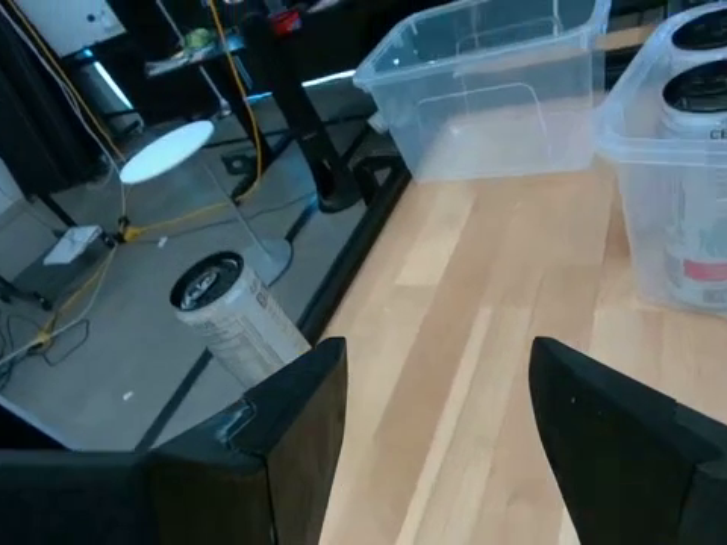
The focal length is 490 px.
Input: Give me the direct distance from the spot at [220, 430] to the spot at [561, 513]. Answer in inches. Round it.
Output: 11 inches
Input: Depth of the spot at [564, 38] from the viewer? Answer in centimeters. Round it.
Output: 41 centimeters
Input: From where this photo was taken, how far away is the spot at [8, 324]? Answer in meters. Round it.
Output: 2.81 meters
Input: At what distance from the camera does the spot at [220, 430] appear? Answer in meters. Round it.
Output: 0.07 meters
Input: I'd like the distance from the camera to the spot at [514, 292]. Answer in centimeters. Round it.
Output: 42 centimeters
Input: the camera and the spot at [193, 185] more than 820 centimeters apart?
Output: No
